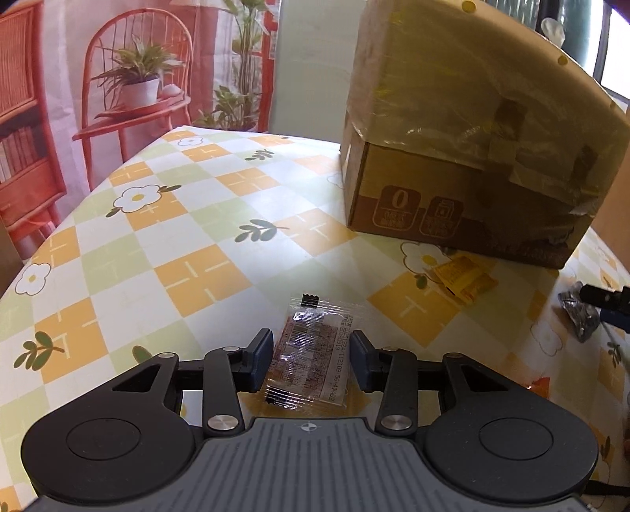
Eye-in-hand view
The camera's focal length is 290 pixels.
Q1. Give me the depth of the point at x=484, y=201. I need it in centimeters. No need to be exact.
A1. 22cm

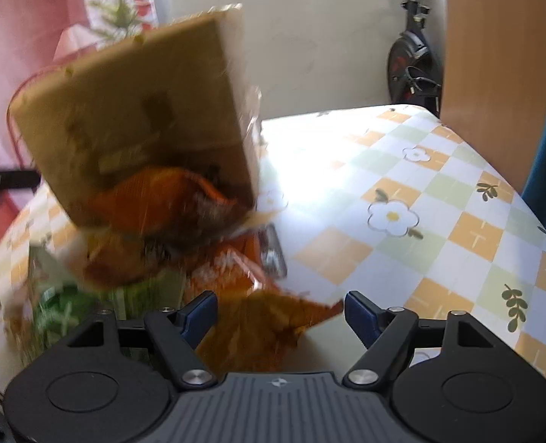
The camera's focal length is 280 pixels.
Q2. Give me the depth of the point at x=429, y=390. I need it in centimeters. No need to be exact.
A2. 5cm

